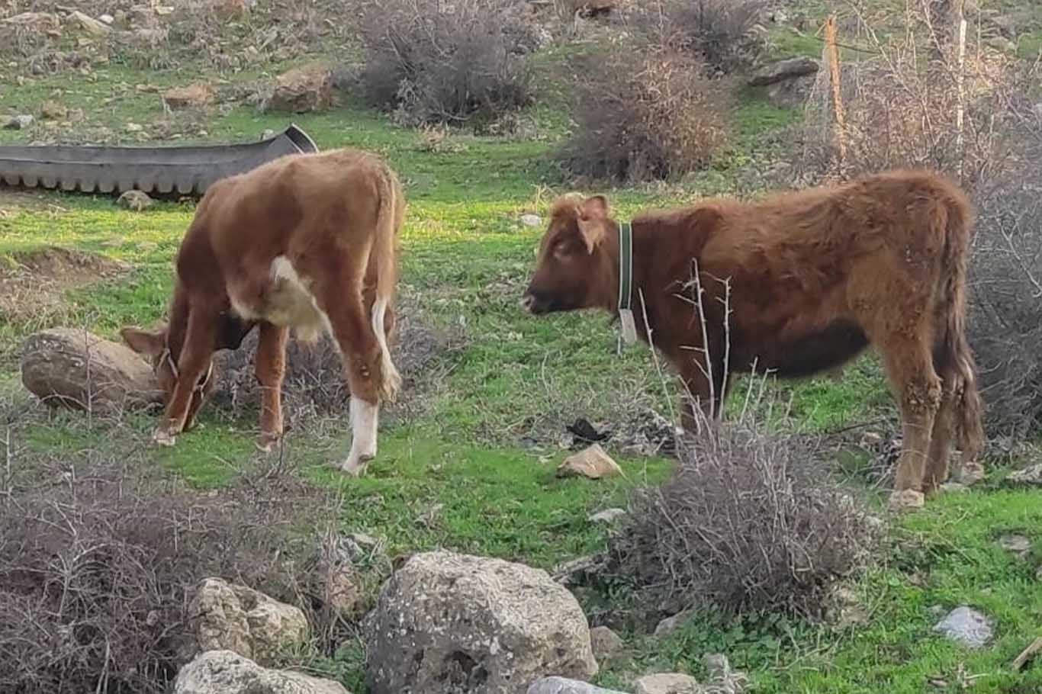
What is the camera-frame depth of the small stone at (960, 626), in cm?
655.9
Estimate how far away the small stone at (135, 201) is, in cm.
1715.6
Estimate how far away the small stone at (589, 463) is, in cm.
881.2
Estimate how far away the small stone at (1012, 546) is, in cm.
725.4
